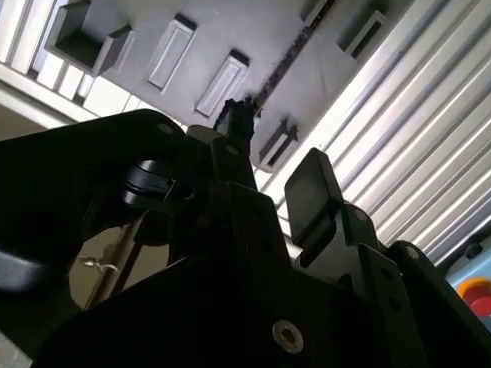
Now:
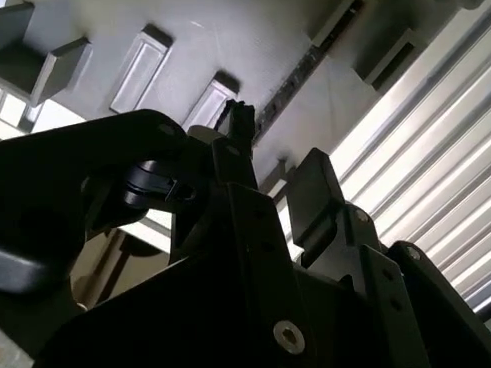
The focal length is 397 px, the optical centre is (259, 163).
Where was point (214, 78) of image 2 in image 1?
[229, 54]
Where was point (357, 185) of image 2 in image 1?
[346, 141]
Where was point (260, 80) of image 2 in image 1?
[265, 55]
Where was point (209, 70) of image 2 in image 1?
[225, 48]
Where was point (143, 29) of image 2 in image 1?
[174, 17]
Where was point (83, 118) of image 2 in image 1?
[126, 90]
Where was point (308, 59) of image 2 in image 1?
[301, 37]
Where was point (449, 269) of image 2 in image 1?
[426, 213]
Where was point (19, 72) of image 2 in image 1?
[81, 53]
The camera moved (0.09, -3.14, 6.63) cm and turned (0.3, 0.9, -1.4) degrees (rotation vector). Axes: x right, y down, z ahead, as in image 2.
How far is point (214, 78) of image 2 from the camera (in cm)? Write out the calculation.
In image 1: (229, 54)
Lens distortion: small
Corrected for the turn = (229, 54) rotated by (-0.3, -0.9, 1.4) degrees = (225, 55)
Disparity in y = 55 - 78 = -23 px
Pixels from centre = 55 - 163 = -108 px
Depth = (focal length * move down - pixels from centre * move ahead) / disparity = (397 * (-3.14) - (-108) * 6.63) / (-23) = (-1246.58 - (-716.04)) / (-23) = -530.54 / (-23) = 23.1 cm
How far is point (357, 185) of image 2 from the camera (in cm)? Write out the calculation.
In image 1: (346, 141)
Lens distortion: small
Corrected for the turn = (346, 141) rotated by (-0.3, -0.9, 1.4) degrees = (340, 145)
Disparity in y = 145 - 185 = -40 px
Pixels from centre = 145 - 163 = -18 px
Depth = (focal length * move down - pixels from centre * move ahead) / disparity = (397 * (-3.14) - (-18) * 6.63) / (-40) = (-1246.58 - (-119.34)) / (-40) = -1127.24 / (-40) = 28.2 cm
